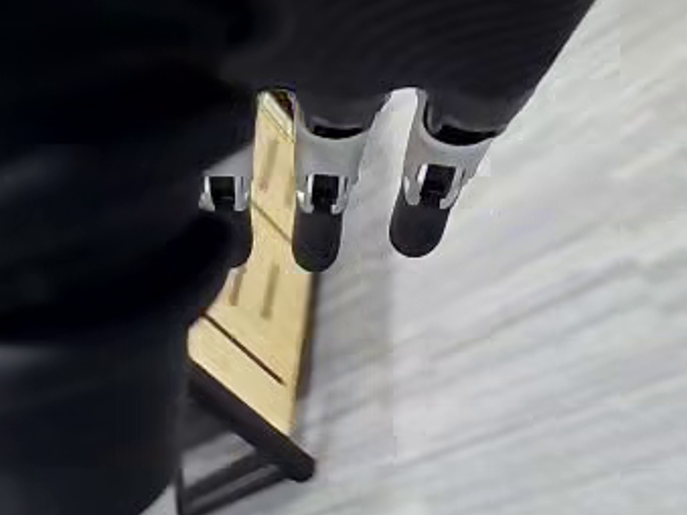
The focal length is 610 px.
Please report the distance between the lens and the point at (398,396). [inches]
Roughly 36.4 in.
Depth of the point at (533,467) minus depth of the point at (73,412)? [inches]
Roughly 26.1 in.
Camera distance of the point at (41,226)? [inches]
Roughly 2.4 in.
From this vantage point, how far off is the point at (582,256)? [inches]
Roughly 36.5 in.
